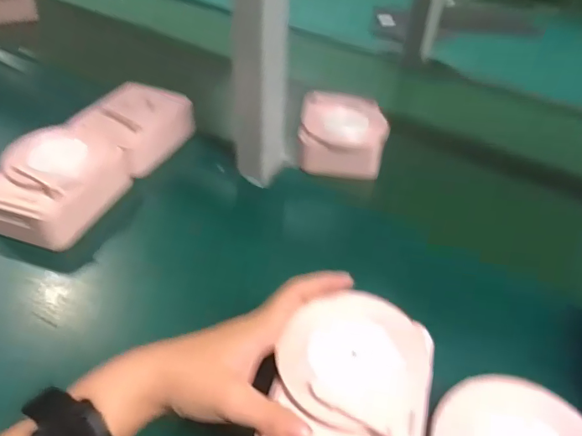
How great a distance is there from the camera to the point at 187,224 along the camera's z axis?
1.777 feet

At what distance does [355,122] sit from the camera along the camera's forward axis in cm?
57.0

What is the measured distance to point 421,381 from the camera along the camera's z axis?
311 millimetres

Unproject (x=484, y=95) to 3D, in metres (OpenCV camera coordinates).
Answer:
(0.319, -0.202, 0.784)

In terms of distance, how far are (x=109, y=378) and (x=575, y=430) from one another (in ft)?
0.913

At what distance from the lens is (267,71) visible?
45.9cm

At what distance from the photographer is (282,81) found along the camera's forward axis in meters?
0.476

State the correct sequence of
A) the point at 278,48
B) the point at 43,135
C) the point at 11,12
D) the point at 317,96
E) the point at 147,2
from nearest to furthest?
1. the point at 278,48
2. the point at 43,135
3. the point at 317,96
4. the point at 11,12
5. the point at 147,2

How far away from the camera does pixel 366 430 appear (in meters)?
0.286

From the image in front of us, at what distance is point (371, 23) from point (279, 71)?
57.4 centimetres

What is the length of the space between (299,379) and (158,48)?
1701 millimetres

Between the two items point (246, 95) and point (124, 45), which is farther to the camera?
point (124, 45)

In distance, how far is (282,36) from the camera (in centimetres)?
45.1

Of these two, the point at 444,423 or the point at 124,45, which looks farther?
the point at 124,45

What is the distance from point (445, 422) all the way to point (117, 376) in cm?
19.8

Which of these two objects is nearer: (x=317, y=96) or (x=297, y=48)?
(x=317, y=96)

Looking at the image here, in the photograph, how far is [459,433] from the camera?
284 millimetres

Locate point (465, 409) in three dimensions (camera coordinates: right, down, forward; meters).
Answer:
(0.107, 0.118, 0.293)

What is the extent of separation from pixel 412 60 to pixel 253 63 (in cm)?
46.5

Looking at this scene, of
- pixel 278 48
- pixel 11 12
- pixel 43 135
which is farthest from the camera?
pixel 11 12

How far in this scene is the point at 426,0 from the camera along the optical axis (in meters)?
0.764

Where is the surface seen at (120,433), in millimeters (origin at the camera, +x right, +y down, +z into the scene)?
(-98, 123, 273)

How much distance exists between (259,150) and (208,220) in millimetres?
103
